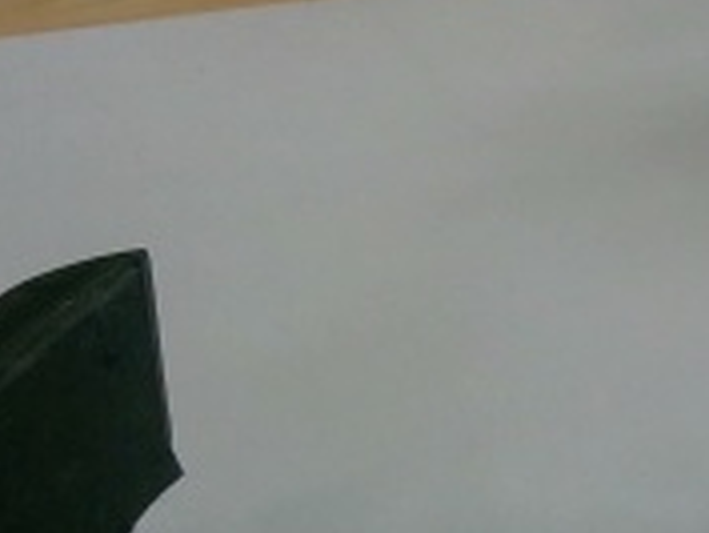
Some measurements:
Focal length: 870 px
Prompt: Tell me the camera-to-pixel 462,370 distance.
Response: 226 millimeters

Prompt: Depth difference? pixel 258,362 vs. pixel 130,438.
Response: 151 millimeters

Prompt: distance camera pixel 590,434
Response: 208 millimeters

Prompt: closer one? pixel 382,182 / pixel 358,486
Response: pixel 358,486

